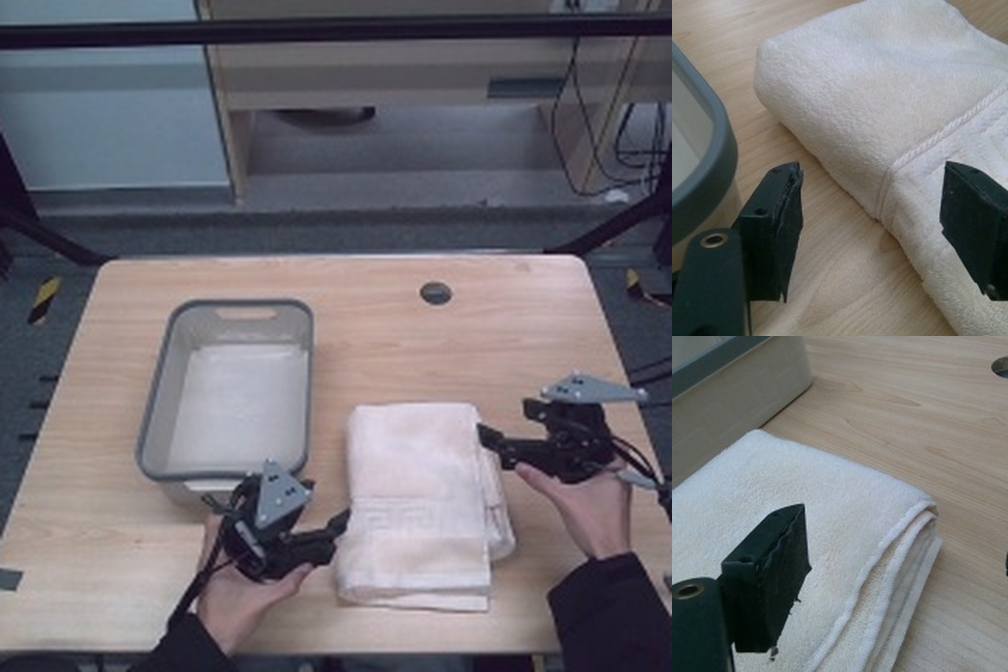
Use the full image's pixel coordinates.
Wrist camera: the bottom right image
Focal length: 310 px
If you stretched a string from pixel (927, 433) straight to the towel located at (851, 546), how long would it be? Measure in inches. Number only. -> 6.2
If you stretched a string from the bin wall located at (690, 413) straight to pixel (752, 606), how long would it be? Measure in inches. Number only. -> 9.2
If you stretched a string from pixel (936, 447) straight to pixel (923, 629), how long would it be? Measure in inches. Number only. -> 6.0
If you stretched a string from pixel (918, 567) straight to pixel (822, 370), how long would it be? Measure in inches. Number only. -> 11.8
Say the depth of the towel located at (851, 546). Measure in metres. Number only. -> 0.158
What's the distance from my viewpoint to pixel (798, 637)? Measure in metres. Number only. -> 0.141
